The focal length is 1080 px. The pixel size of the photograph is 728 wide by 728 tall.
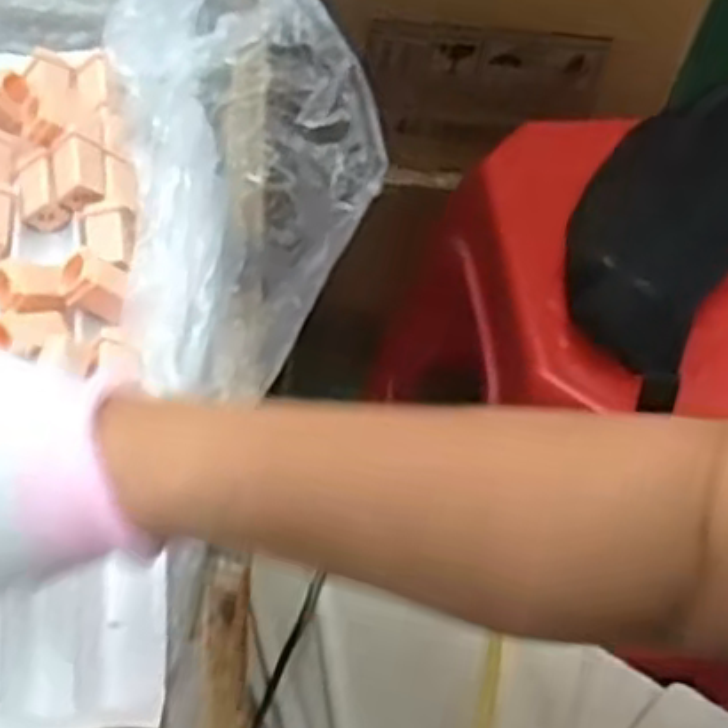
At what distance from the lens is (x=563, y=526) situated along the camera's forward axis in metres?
0.36

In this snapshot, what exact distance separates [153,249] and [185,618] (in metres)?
0.17

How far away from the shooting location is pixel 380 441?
0.36 m

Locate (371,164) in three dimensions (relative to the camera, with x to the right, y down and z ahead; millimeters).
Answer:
(1, -98, 576)

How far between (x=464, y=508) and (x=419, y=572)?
0.03m

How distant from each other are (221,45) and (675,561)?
364mm

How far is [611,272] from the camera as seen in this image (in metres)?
0.76

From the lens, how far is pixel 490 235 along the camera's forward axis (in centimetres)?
84.6

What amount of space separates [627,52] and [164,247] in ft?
1.94

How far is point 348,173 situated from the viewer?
1.925 ft

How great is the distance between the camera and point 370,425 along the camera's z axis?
364 mm

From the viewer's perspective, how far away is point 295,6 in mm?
604

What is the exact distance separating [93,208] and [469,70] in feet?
1.73

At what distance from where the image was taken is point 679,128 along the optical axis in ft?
2.68

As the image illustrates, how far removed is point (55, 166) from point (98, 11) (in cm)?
13.5

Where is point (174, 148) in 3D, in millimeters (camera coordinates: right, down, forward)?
(-92, -101, 528)

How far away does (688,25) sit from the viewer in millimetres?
999

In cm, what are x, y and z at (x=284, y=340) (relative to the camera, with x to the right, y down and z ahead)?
(-3.6, -1.0, 48.4)
